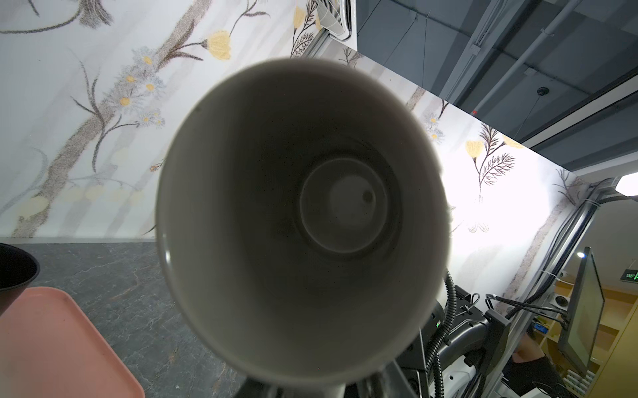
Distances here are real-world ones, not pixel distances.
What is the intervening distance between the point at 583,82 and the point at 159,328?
374.7 centimetres

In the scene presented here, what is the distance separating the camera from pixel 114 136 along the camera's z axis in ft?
1.681

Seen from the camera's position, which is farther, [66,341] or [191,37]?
[191,37]

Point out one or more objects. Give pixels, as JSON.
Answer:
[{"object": "mug", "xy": [300, 213]}]

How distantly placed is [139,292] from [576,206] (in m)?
1.203

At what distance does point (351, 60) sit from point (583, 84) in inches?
117.10

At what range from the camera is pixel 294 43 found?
0.814 metres

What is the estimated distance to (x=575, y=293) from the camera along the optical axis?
48.6cm

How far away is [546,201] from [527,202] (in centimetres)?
5.2

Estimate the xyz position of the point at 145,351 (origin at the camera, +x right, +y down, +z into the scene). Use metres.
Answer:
(-0.333, 0.265, 0.407)

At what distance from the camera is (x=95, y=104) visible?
45.6 cm

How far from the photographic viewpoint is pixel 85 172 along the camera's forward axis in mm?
501

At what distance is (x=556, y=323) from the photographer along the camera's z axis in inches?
20.27

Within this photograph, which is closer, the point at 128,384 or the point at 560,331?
the point at 128,384

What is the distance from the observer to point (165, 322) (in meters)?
0.485

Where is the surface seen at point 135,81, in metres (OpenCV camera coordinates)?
(-0.423, -0.238, 0.490)

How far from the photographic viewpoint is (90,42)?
40.5cm

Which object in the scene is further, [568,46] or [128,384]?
[568,46]
